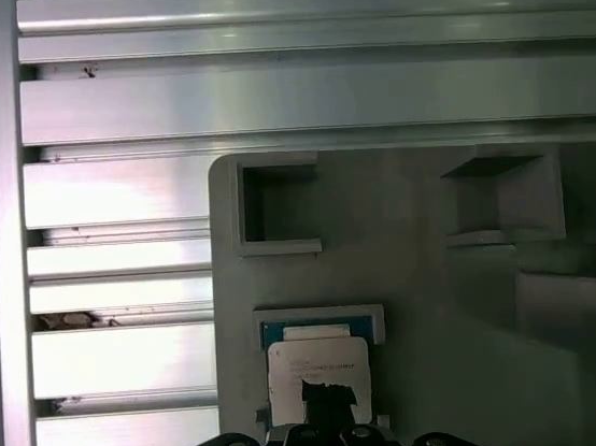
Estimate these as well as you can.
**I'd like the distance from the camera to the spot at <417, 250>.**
about 0.197 meters

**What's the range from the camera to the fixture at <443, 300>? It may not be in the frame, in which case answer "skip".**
about 0.196 meters

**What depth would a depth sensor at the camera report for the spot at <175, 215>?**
about 0.202 meters

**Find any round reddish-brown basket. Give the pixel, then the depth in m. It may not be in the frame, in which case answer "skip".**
skip

